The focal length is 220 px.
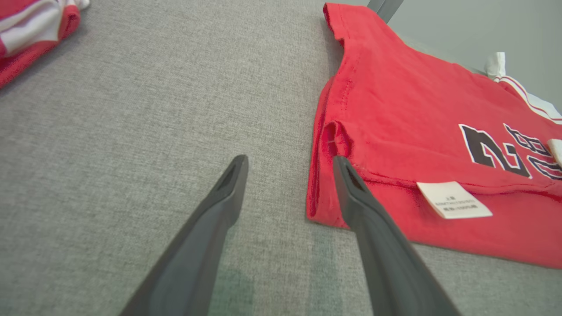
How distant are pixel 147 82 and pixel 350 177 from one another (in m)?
0.128

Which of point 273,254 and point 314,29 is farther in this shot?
point 314,29

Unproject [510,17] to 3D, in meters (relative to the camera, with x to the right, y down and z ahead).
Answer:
(0.565, -0.327, 0.486)

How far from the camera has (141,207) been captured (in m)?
0.098

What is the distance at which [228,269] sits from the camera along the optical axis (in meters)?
0.096

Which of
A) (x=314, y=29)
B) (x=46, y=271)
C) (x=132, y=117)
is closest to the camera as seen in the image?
(x=46, y=271)

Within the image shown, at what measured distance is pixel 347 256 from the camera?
11.2cm

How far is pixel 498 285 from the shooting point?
12.8cm

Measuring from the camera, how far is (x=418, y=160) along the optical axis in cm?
14.9

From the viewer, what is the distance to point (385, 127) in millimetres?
159

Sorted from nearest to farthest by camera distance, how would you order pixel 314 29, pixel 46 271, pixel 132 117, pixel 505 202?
1. pixel 46 271
2. pixel 132 117
3. pixel 505 202
4. pixel 314 29

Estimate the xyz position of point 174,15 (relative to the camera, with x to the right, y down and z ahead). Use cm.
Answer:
(-8.2, -10.6, 16.3)

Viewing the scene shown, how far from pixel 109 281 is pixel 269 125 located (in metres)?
0.107

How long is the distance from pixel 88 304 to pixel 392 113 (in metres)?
0.208

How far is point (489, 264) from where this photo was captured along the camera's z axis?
0.133 metres

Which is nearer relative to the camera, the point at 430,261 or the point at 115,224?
the point at 115,224

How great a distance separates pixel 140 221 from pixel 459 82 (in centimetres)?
32.4

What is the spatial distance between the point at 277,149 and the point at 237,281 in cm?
7.1

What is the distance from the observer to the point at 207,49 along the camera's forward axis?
0.502ft

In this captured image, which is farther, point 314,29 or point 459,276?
point 314,29

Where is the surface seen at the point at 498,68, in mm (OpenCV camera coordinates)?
(310, -117, 290)

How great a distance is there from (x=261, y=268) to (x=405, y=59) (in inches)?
9.33

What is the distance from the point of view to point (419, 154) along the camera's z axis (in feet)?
0.493
